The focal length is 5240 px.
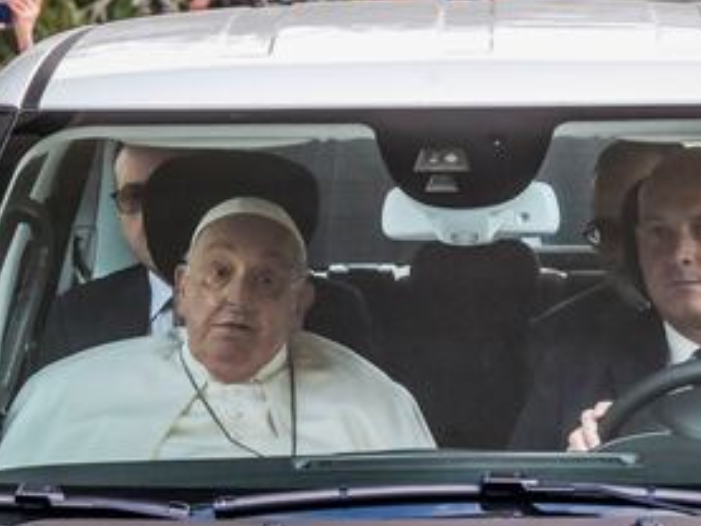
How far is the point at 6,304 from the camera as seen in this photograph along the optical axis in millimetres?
6905

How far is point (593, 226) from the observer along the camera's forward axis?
706 centimetres

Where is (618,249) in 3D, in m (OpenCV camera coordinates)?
(0.36, -0.02, 7.05)

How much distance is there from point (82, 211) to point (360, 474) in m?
1.29

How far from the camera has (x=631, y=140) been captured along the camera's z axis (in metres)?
6.84

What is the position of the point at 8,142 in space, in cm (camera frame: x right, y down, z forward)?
(-43, -15, 662)

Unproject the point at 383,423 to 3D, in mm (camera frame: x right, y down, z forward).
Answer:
(40, 197, 6422)

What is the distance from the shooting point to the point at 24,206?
7.07m

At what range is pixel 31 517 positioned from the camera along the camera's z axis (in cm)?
602

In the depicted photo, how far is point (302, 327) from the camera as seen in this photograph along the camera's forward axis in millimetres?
6760

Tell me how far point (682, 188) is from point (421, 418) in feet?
2.32

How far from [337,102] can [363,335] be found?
37cm

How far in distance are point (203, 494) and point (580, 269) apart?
1.07 m

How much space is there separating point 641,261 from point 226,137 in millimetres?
679

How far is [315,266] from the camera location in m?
6.85

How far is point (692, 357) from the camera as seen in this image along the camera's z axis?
263 inches

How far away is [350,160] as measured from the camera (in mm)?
6921

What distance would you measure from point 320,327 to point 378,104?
0.39 meters
